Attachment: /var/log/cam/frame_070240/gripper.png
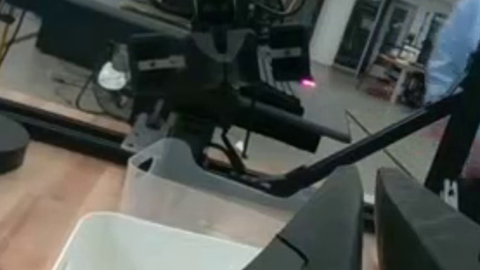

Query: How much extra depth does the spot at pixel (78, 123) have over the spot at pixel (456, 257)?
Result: around 21.7in
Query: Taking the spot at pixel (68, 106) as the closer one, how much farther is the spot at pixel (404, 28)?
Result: around 134.3in
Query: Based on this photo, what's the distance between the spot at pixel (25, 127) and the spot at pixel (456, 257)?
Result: around 22.2in
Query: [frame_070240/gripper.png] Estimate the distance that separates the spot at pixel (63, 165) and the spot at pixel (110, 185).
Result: around 1.8in
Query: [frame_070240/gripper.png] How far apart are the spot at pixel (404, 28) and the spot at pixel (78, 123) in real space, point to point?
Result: around 149.9in
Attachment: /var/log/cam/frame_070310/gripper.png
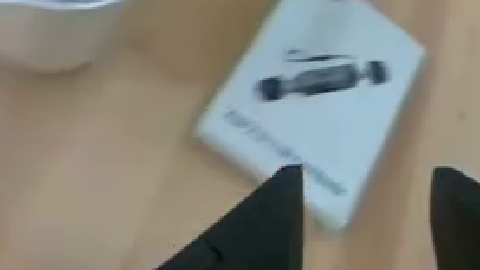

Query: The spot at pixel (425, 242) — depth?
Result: around 11.4in
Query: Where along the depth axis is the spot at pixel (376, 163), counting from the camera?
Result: around 11.5in
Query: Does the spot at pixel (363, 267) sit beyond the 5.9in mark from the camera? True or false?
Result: true
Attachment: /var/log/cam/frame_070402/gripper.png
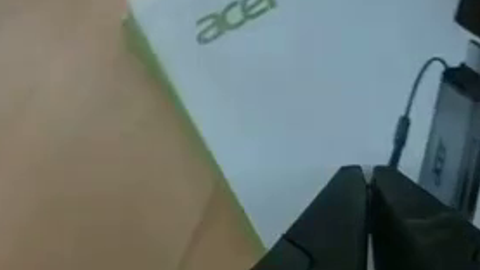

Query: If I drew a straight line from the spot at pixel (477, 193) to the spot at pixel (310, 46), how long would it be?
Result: around 1.9in
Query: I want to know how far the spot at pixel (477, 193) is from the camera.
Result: around 4.5in
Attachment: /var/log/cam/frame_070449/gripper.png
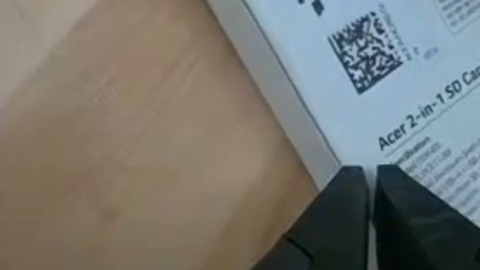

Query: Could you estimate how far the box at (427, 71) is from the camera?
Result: around 4.5in
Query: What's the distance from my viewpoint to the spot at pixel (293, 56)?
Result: around 4.1in
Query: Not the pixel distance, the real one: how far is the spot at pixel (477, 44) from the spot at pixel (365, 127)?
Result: around 1.5in
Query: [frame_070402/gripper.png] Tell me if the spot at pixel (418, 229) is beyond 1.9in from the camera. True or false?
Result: true
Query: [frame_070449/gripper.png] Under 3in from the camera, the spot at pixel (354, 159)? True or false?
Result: false
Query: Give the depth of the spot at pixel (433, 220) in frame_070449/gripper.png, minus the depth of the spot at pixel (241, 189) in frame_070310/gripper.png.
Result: -7.4in
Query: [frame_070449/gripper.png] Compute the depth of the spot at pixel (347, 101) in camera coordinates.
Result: around 4.3in
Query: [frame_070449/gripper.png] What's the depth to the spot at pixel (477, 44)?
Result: around 4.8in
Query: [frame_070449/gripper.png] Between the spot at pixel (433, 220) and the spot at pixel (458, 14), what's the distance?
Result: around 2.5in
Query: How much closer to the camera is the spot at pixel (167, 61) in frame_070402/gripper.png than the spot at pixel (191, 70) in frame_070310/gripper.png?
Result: 6.0in
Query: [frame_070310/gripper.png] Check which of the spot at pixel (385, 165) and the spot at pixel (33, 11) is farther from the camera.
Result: the spot at pixel (385, 165)
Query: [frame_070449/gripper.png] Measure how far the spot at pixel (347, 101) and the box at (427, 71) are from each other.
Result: around 0.8in
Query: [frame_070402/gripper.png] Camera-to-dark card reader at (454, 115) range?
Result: around 4.6in
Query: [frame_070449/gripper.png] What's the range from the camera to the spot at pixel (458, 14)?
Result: around 4.8in
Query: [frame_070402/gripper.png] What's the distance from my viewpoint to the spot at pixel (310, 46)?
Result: around 4.7in
